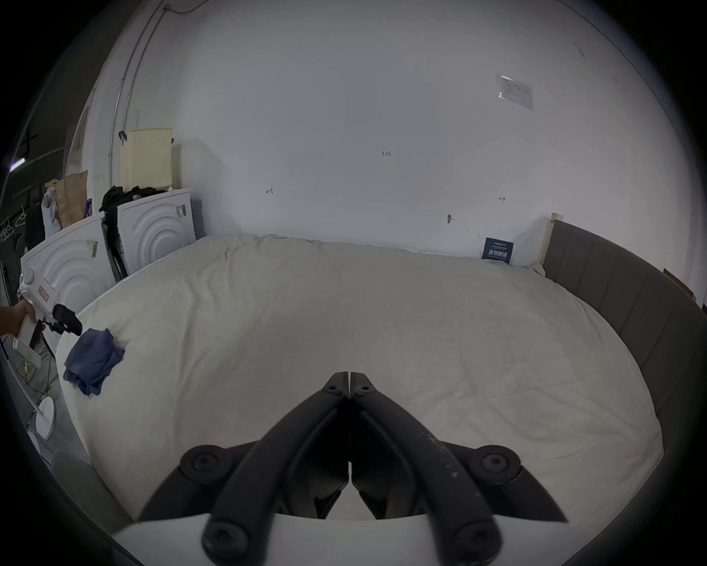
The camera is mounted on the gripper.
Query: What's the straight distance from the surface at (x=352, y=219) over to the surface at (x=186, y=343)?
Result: About 90.6 cm.
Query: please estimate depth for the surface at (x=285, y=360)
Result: 34.8 cm.
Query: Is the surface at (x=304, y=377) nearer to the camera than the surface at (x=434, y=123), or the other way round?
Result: Looks like the surface at (x=304, y=377).
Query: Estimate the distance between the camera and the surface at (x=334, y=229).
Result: That's 108.2 cm.
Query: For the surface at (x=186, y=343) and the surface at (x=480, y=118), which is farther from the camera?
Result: I'd go with the surface at (x=480, y=118).
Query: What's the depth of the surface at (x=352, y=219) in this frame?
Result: Estimated at 104.1 cm.
